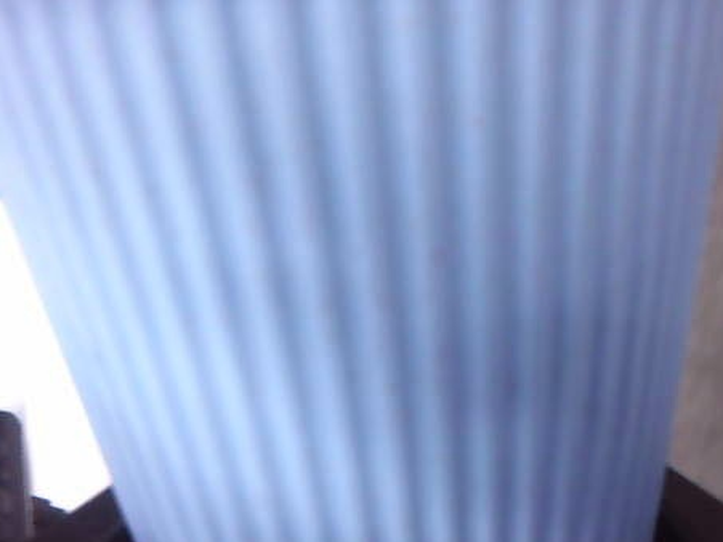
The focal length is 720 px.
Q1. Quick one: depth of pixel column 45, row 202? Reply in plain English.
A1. Measured from the camera, pixel column 45, row 202 is 6.1 cm away.

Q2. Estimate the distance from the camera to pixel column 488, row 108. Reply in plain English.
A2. The depth of pixel column 488, row 108 is 5.1 cm.

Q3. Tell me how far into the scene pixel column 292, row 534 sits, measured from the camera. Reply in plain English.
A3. The picture puts pixel column 292, row 534 at a depth of 6.7 cm.

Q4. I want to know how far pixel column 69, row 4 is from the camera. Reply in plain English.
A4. Seen from the camera, pixel column 69, row 4 lies at a depth of 5.1 cm.

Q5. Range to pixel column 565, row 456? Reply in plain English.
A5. The depth of pixel column 565, row 456 is 6.6 cm.

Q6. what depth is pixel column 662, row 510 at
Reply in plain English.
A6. Along the camera's viewing axis, pixel column 662, row 510 is 8.9 cm out.

